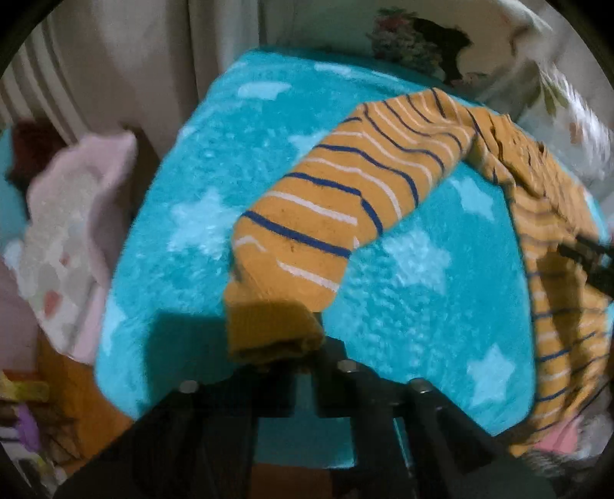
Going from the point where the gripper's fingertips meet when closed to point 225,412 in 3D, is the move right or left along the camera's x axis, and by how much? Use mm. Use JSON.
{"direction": "left", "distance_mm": 24}

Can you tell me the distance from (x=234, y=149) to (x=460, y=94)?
40.8 centimetres

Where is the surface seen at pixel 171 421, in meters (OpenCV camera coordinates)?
(-0.041, 0.050, 0.050)

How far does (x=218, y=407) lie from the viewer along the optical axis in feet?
0.200

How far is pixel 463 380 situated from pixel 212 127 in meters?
0.297

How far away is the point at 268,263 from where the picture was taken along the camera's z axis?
0.117m

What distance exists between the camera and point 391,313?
0.466 ft

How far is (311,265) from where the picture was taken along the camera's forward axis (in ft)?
0.410

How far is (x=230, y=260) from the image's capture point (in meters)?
0.145

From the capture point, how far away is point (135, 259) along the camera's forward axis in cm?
14.0

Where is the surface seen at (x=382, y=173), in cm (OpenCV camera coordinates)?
(5.4, -5.8, 15.1)

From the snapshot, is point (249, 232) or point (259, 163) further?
point (259, 163)

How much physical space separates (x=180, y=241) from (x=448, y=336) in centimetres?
20.0

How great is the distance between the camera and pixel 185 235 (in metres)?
0.149

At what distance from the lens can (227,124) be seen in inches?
7.32

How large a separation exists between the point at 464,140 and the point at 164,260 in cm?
28.5

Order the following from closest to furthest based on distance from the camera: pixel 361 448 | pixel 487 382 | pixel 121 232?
pixel 361 448 → pixel 487 382 → pixel 121 232

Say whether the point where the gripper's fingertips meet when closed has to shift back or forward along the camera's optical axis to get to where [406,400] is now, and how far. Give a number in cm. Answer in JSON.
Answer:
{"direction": "back", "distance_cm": 6.4}

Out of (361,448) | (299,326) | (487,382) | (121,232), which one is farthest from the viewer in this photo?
(121,232)

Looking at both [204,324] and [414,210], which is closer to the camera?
[204,324]

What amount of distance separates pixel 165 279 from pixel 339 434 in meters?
0.147

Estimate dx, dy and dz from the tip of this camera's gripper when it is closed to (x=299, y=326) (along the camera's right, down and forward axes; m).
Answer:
(-0.002, -0.007, -0.039)

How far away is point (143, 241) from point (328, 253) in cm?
13.3

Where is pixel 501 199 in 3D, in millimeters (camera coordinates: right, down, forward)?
(224, -66, 194)

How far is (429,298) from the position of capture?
148 mm

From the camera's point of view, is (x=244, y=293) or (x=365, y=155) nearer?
(x=244, y=293)

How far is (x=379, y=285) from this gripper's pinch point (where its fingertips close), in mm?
55
